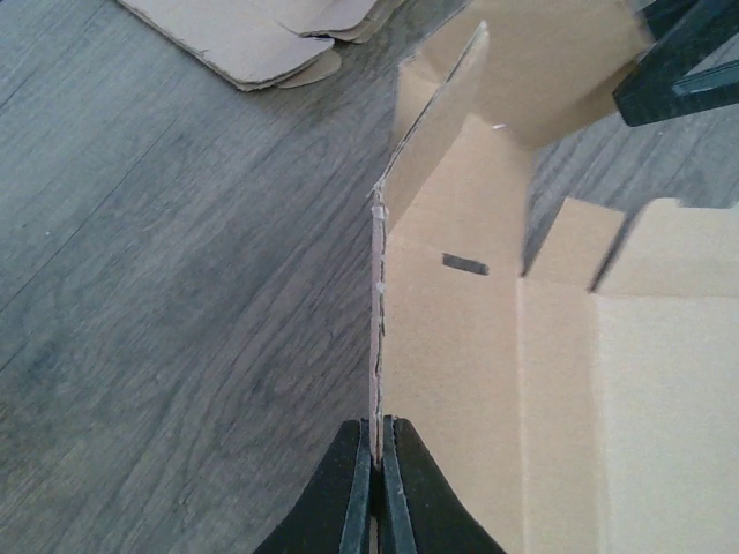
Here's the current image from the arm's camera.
At what distance from the camera does the spot at [92, 409] appear in cm?
~27.2 cm
Find out if the spot at [52, 69] is farther than 70 cm from the camera
True or false?
False
How far back from the lens is the spot at [689, 368] in cm?
~19.6 cm
